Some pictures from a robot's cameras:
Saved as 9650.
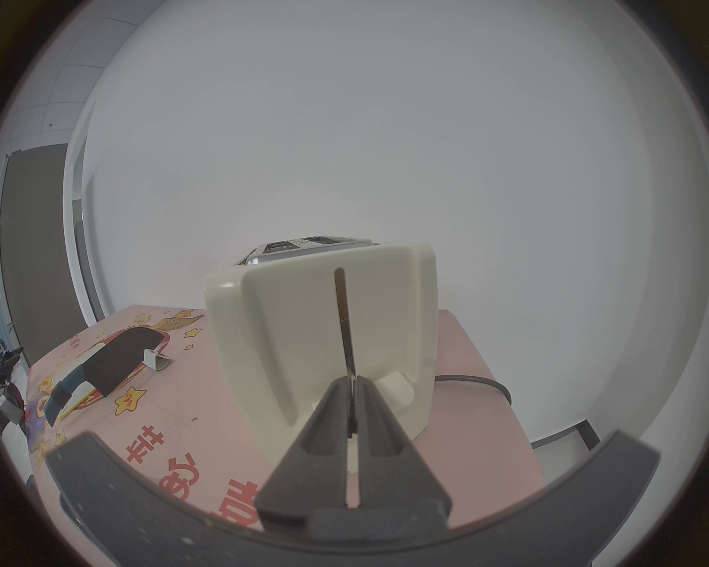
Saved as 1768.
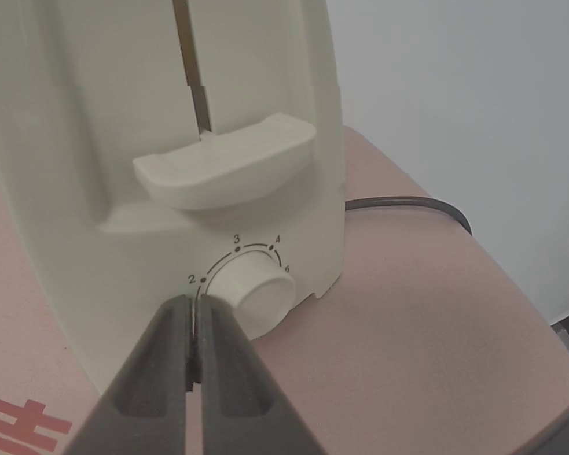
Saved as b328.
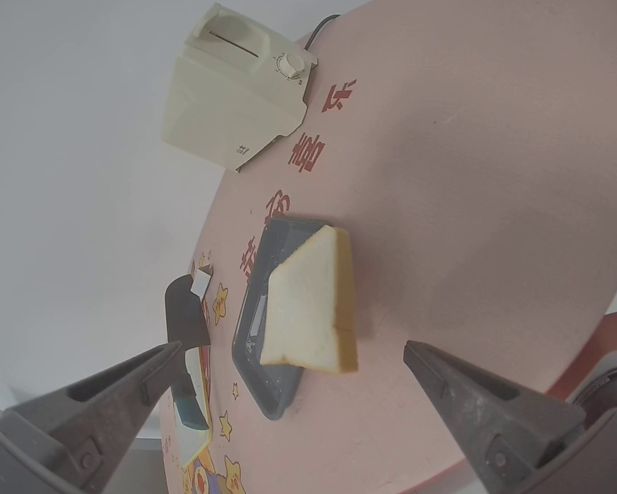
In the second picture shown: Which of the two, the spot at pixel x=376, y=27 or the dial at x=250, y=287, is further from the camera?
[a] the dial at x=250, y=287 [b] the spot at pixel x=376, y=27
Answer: b
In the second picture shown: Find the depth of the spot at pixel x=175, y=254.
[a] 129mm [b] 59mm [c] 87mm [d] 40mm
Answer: c
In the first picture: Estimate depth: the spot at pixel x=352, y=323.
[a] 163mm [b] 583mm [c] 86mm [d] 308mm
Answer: c
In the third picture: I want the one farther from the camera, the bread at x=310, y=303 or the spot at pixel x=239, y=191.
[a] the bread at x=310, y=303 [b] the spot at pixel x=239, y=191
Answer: b
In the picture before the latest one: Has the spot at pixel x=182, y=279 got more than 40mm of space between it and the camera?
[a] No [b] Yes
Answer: b
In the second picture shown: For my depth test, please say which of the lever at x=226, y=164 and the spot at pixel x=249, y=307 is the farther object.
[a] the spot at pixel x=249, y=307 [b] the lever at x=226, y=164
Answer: a
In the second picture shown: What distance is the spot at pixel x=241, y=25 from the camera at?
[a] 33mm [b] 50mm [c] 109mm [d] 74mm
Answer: d
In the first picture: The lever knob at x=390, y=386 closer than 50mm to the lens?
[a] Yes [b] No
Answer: b
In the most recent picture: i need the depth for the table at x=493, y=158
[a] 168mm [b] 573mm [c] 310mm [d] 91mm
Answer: d
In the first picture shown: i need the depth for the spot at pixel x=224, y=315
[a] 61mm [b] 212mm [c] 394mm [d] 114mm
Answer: a
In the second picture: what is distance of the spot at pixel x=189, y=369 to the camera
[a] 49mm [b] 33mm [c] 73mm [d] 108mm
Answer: c
